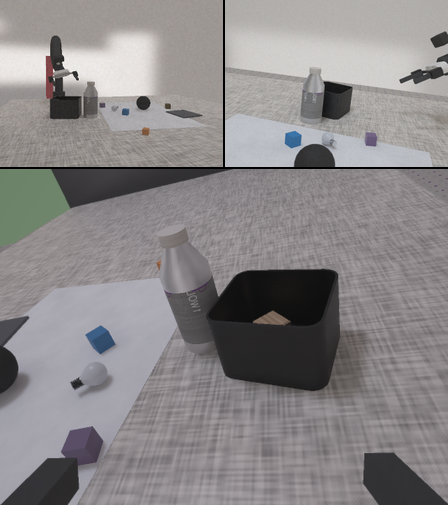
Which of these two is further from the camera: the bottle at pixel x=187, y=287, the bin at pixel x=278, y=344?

The bottle

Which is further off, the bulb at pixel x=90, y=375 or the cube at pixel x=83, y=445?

The bulb

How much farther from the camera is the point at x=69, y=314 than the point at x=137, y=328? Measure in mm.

88 mm

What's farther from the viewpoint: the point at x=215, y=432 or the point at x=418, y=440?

The point at x=215, y=432

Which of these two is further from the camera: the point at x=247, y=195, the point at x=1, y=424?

The point at x=247, y=195

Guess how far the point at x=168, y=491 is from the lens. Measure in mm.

257 mm

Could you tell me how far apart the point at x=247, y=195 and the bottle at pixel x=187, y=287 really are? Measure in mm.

676 mm

